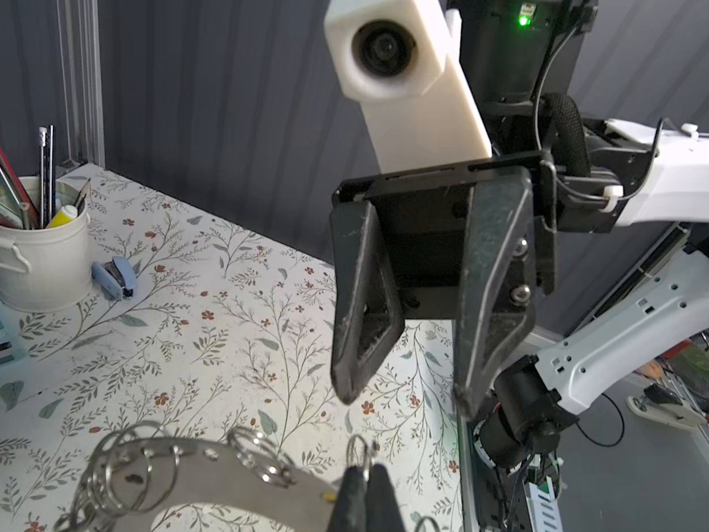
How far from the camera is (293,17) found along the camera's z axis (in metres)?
0.560

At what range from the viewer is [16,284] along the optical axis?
42.6cm

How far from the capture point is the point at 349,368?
13.8 centimetres

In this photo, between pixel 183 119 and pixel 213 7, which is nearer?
pixel 213 7

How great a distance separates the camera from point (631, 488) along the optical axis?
1.854ft

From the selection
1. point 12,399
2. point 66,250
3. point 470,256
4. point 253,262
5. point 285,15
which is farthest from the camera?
point 253,262

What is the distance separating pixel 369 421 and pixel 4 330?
0.415m

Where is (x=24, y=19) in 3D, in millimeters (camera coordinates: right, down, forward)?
(-445, -311, 529)

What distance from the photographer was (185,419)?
0.424 meters

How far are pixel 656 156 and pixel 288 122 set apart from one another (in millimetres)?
523

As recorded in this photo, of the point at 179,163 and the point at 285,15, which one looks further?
the point at 179,163

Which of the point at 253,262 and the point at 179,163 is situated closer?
the point at 253,262

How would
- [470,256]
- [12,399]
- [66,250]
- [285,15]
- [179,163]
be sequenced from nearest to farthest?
[470,256] < [12,399] < [66,250] < [285,15] < [179,163]

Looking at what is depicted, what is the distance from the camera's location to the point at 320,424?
18.68 inches

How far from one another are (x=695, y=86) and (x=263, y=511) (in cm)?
72.8

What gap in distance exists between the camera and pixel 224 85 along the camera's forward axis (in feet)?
2.056

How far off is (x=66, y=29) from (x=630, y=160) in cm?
75.4

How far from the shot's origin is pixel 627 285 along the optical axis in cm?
70.4

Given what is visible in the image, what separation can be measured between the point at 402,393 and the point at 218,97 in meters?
0.529

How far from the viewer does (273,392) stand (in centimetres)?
48.4

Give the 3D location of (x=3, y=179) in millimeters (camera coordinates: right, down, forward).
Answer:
(-373, -86, 415)

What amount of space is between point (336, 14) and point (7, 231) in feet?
1.419

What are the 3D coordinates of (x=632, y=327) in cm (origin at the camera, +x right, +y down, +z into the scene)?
(28.9, 6.0, 39.0)
